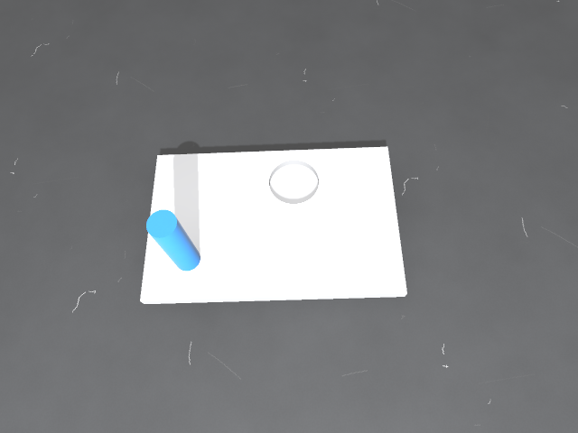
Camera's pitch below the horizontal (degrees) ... 66
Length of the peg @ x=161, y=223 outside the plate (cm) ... 5.5
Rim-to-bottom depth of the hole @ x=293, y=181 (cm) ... 0.5
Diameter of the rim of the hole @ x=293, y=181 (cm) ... 3.3
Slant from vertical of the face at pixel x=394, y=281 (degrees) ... 90
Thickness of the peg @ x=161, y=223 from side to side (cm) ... 1.6
